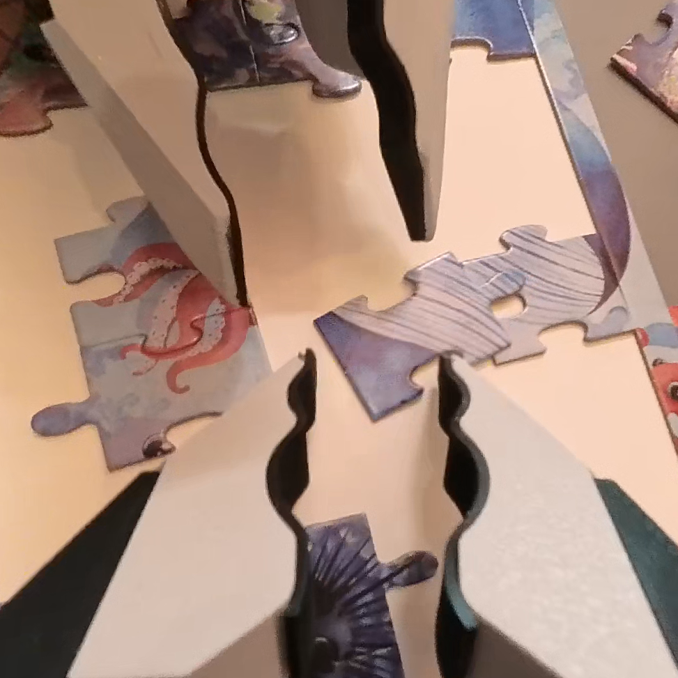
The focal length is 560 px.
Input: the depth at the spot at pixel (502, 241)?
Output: around 17.7 centimetres
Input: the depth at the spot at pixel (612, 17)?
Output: around 21.2 centimetres
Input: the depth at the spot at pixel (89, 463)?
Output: around 14.7 centimetres
